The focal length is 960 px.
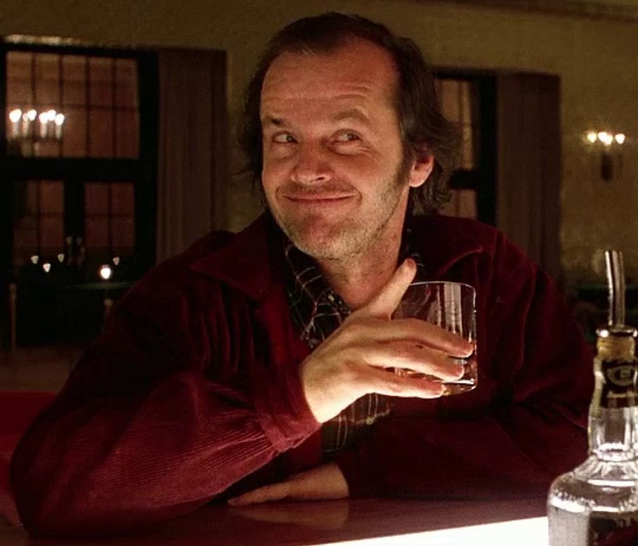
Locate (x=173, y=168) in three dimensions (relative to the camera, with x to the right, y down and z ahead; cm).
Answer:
(-102, -73, 671)

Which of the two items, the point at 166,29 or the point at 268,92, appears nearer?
the point at 268,92

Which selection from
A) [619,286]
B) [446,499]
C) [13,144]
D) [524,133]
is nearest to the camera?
[619,286]

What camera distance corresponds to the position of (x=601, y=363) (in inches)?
27.5

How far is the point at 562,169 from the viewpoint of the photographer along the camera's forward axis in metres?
7.72

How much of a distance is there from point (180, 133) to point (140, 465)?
584 cm

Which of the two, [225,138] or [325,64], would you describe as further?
[225,138]

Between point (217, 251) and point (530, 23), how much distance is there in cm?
670

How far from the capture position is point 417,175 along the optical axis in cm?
172

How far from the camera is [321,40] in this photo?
149cm

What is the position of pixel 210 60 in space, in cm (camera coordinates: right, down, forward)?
(-76, -149, 671)

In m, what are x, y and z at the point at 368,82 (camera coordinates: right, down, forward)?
(0.08, -0.30, 1.50)

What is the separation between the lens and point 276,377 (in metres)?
1.02

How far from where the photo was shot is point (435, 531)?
100 cm

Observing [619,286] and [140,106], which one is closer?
[619,286]

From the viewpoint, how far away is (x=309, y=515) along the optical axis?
109 centimetres

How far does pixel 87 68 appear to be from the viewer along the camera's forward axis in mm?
6816

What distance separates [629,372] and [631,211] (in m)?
7.56

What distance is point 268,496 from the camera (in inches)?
46.1

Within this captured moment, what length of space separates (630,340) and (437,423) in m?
0.69

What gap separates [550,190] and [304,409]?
702cm

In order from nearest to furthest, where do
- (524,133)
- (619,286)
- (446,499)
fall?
(619,286) → (446,499) → (524,133)

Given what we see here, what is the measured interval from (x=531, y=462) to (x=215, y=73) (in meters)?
5.77
